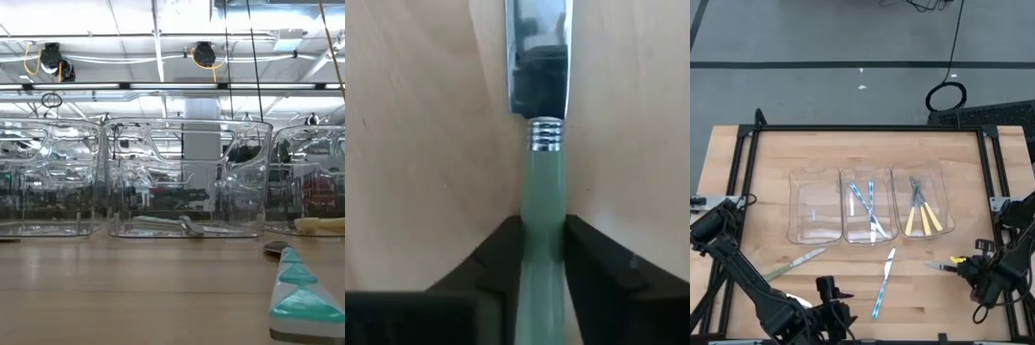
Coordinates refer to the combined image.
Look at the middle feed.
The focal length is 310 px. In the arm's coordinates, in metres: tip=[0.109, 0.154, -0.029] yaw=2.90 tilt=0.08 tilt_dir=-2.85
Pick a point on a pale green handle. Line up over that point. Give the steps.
Pale green handle: at (542, 207)
Going straight down, the gripper lands at: (540, 226)
Offset right in the image ≈ -0.003 m
Offset up in the image ≈ 0.015 m
Image right, in the arm's axes = (cos(yaw), sin(yaw)) = (cos(2.90), sin(2.90)) = (-0.971, 0.239)
Image up, in the arm's axes = (-sin(yaw), cos(yaw)) = (-0.239, -0.971)
Move = offset right * image right + offset up * image up = -0.003 * (-0.971, 0.239) + 0.015 * (-0.239, -0.971) = (-0.001, -0.015) m
New position = tip + move = (0.109, 0.154) + (-0.001, -0.015) = (0.108, 0.139) m
Length of the move = sqrt((-0.001)^2 + (-0.015)^2) = 0.015 m
Lined up before the move (within 0.02 m)? 0.015 < 0.02, so yes
